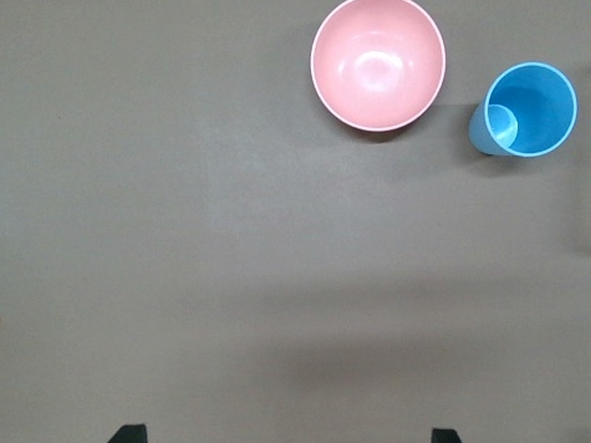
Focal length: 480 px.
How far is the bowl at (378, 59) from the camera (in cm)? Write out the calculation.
Physical span ≈ 13.6 cm
Edges: (311, 62), (444, 62)
Apparent span = 444 − 311 = 133 px
Distance from the camera = focal length × physical span / apparent span = 480 × 13.6 / 133 = 49.1 cm
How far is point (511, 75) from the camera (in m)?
0.445
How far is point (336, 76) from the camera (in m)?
0.519
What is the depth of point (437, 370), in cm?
56.9
